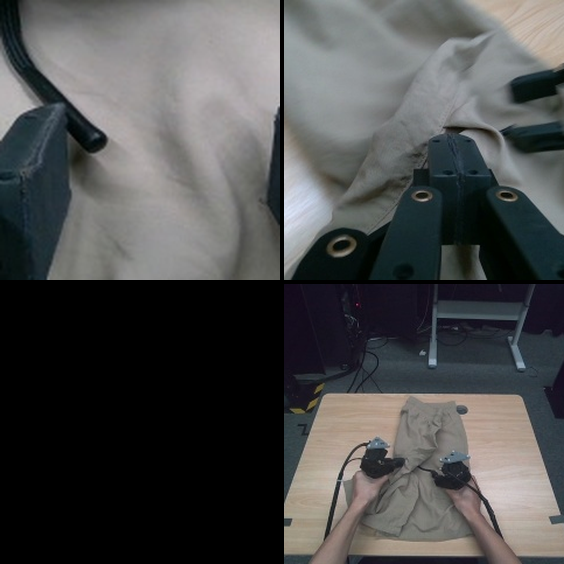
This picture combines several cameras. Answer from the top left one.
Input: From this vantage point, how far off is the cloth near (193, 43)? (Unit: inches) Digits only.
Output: 6.3
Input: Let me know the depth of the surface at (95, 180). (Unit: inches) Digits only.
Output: 5.1
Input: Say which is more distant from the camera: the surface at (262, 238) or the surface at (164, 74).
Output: surface at (164, 74)
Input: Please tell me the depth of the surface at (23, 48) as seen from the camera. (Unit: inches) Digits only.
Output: 6.4
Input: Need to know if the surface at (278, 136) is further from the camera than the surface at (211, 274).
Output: no
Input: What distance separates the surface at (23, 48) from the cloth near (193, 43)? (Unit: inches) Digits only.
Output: 2.4
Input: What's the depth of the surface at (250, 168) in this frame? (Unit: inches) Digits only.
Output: 4.8
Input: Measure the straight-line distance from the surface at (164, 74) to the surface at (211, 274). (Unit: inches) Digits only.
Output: 2.7
